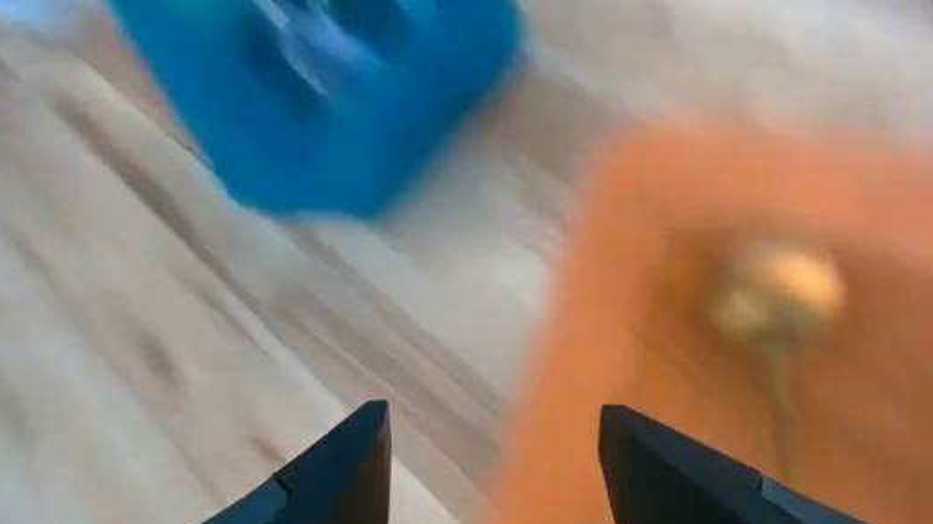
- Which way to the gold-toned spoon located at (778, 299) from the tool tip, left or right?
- The gold-toned spoon located at (778, 299)? right.
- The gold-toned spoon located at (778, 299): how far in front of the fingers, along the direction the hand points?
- Estimated 0.078 meters.
